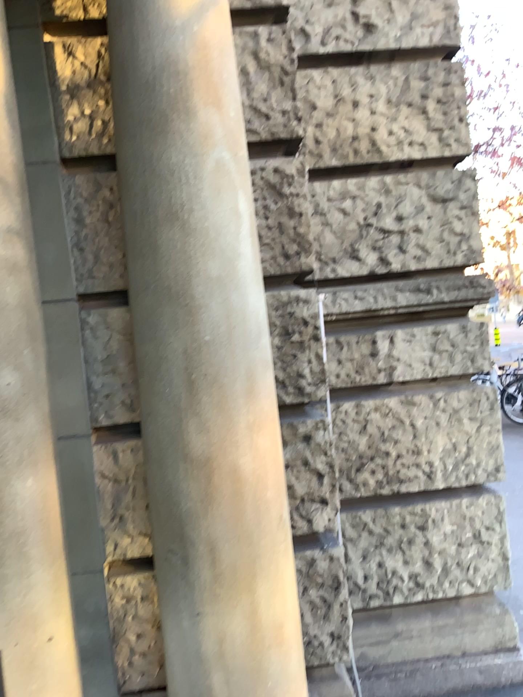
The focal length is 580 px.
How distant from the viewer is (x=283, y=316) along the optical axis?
2.19 m

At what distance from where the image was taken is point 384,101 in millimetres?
2674

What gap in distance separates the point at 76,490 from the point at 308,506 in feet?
2.89

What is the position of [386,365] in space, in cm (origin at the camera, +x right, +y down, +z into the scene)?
(58, 11, 269)

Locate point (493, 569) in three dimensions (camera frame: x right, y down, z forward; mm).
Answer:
(1090, 1070, 2730)

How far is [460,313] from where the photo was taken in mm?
2732

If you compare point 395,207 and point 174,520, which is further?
point 395,207

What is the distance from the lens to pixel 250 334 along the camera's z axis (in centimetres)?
165

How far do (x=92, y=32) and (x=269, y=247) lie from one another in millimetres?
1060

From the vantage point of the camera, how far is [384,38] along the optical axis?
2678 millimetres

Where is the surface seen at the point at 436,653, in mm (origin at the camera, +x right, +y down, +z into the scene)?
(810, 1443, 2688)

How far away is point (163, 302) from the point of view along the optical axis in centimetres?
159

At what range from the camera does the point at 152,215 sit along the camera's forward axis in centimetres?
159

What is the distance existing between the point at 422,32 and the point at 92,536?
2.60 meters

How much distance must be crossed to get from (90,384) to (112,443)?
24cm

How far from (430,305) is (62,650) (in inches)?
78.1

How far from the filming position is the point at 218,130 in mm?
1625

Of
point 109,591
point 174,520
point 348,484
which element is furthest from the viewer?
point 348,484

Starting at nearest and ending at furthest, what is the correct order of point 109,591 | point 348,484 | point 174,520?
point 174,520
point 109,591
point 348,484

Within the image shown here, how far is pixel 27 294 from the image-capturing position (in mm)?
1680

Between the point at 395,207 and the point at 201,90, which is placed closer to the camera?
the point at 201,90

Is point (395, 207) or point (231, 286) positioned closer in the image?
point (231, 286)

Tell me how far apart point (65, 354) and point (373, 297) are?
1354 mm
